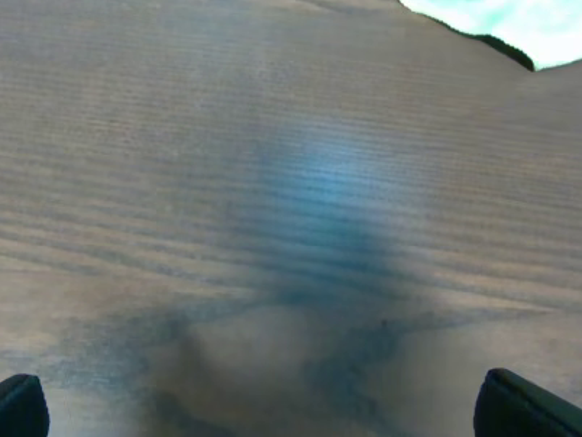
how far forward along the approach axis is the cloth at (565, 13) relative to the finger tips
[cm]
24.1 cm
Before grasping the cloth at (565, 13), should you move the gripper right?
Yes
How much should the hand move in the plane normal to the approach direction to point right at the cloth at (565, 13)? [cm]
18.9 cm right, 6.6 cm up
